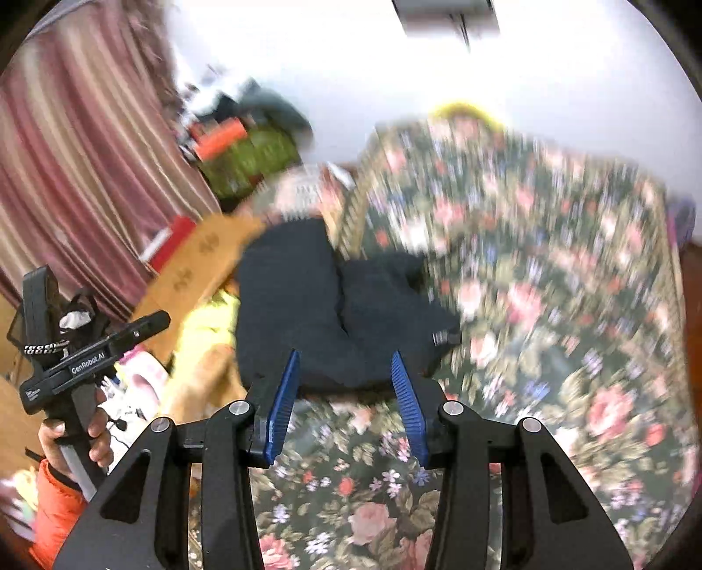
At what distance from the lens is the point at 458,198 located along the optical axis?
0.400m

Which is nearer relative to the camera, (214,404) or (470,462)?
(470,462)

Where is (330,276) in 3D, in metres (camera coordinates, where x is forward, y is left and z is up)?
(0.323, 0.015, 0.017)

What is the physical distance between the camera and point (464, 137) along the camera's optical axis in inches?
17.74

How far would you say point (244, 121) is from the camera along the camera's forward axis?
1.124 m

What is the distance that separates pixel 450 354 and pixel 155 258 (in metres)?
1.049

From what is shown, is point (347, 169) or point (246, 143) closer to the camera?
point (347, 169)

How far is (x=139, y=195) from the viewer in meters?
1.175

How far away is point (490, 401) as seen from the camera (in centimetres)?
19.8

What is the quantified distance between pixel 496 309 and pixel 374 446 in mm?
183

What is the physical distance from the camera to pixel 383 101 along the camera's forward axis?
1.079 meters

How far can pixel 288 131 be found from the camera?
4.543 ft

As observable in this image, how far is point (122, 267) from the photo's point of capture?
111.5 centimetres

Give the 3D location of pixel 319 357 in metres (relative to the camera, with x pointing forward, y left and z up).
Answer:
(0.254, 0.022, -0.064)

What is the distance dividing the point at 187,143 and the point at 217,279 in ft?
3.946

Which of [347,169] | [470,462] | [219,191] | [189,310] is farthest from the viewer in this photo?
[219,191]

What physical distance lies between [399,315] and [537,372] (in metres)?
0.149

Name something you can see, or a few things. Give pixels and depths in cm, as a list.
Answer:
- jacket [332, 315]: 28.3 cm
